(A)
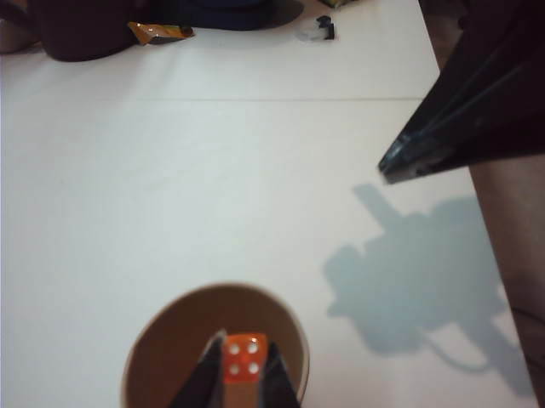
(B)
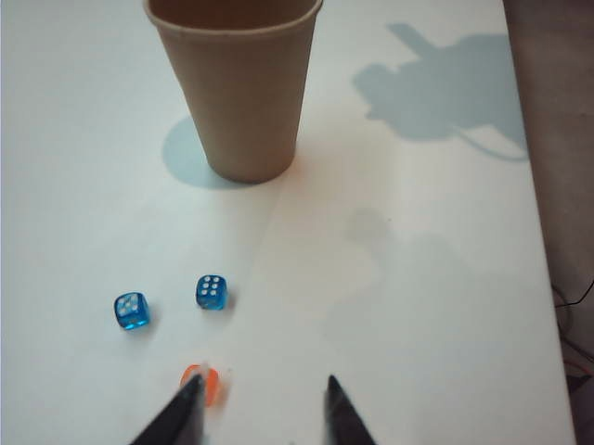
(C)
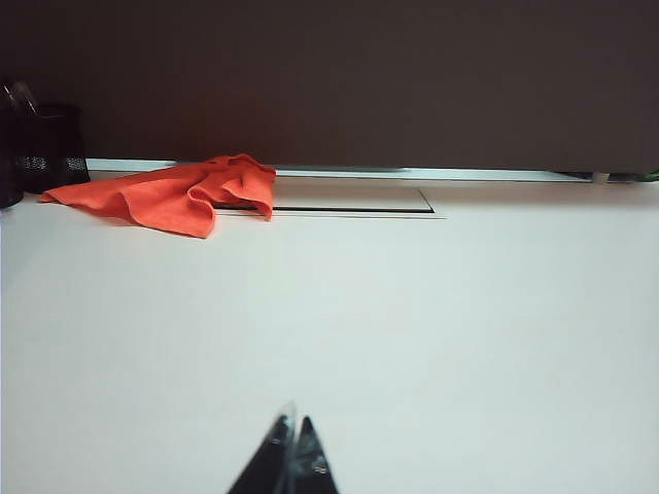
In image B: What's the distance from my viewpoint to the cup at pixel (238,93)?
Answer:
Around 18.6 cm.
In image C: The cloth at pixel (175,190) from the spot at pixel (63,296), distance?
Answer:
My estimate is 21.5 cm.
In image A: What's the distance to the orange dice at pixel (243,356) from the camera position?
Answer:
Close to 10.4 cm.
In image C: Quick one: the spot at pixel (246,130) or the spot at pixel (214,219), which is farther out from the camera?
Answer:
The spot at pixel (246,130), it's more distant.
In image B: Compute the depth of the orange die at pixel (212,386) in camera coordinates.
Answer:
Looks like 16.2 cm.
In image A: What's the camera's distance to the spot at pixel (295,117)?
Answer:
Approximately 43.1 cm.
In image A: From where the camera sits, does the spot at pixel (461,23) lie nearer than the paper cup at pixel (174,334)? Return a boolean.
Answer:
False
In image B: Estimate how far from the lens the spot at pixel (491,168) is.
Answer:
It's 25.5 cm away.
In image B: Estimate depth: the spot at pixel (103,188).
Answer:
The camera is 23.5 cm from the spot at pixel (103,188).
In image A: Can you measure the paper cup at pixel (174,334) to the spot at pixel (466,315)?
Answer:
Roughly 19.4 cm in a straight line.
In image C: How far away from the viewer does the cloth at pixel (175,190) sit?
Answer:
58.4 cm or so.
